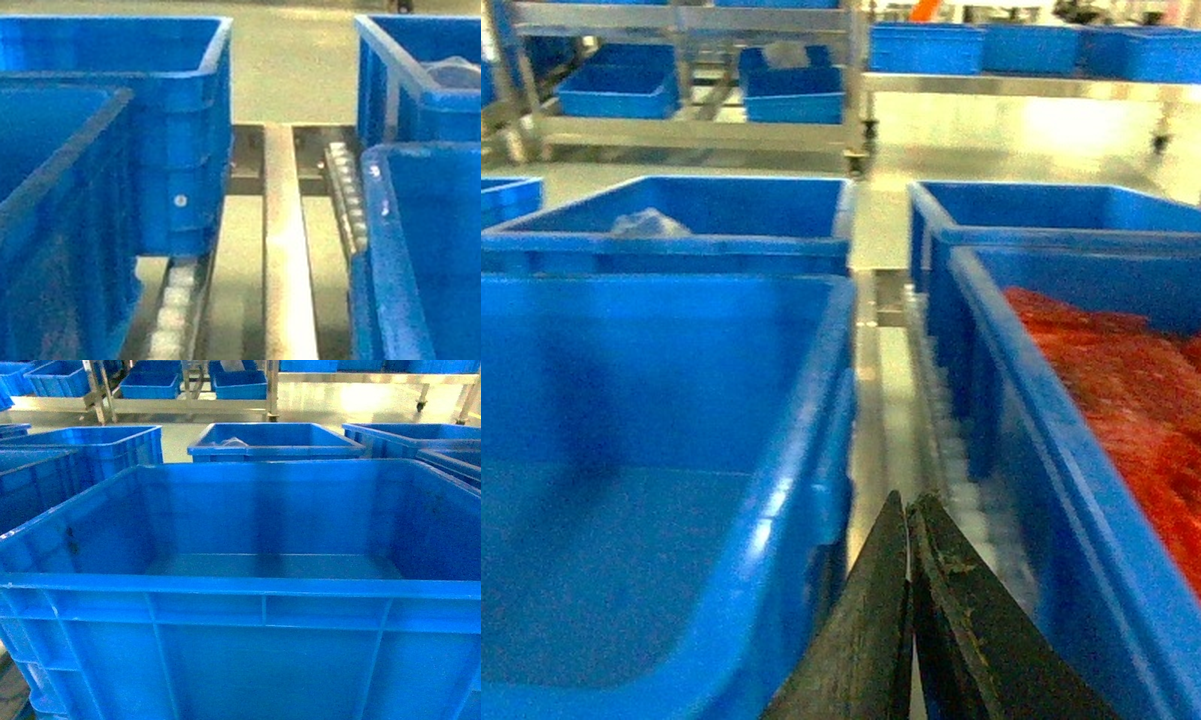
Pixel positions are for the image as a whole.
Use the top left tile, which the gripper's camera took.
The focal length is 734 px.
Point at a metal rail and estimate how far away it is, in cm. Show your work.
Location: (286, 301)
Edges: (264, 288), (311, 288)
Apparent size = 311 - 264 = 47 px
Real size ≈ 3.9 cm
Depth = focal length · real size / apparent size = 734 · 3.9 / 47 = 60.9 cm
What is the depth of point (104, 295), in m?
0.475
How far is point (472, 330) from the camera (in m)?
0.464
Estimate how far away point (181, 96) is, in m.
0.587
